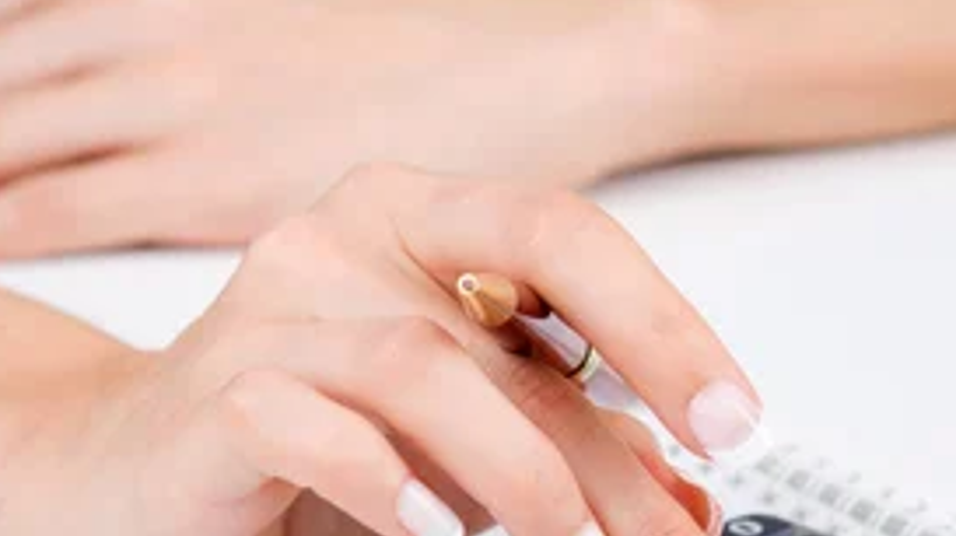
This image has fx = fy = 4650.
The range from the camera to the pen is twenty-eight inches.
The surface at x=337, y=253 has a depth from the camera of twenty-eight inches.
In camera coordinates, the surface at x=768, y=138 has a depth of thirty-seven inches.
